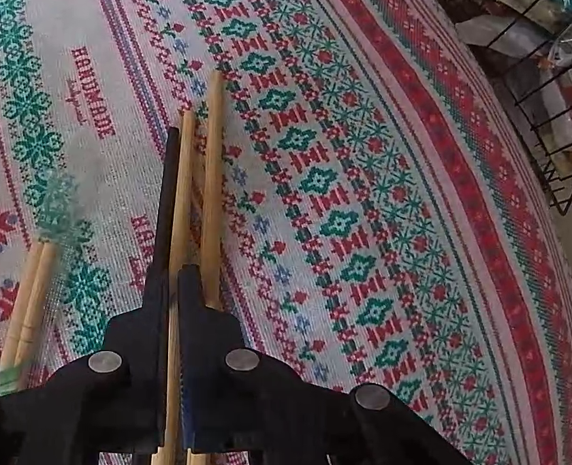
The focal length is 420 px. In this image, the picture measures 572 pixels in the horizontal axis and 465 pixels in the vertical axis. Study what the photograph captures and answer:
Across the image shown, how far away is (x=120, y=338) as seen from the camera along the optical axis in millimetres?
89

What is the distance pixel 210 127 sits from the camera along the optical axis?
0.149m

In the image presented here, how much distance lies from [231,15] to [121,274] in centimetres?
11.9

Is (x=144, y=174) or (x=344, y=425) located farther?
(x=144, y=174)

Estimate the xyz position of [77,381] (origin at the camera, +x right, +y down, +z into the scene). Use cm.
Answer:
(-3.9, 3.1, 7.3)

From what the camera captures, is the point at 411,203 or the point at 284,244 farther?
the point at 411,203

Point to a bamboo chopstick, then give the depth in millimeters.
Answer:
(185, 176), 140 millimeters

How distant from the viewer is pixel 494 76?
37.6cm

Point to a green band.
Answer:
(9,379)

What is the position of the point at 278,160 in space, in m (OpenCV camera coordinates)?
(-0.003, -0.027, 0.158)

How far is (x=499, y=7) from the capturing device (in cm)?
32.7

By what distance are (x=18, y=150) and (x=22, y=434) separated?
0.344 ft

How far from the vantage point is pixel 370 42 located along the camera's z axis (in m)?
0.189

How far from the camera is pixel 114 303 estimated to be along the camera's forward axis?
0.126 metres

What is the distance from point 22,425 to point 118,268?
74 mm

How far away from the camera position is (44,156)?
12.7cm

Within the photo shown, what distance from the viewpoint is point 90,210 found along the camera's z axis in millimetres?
129

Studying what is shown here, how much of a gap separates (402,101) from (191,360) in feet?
0.497

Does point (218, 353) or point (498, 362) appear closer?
point (218, 353)
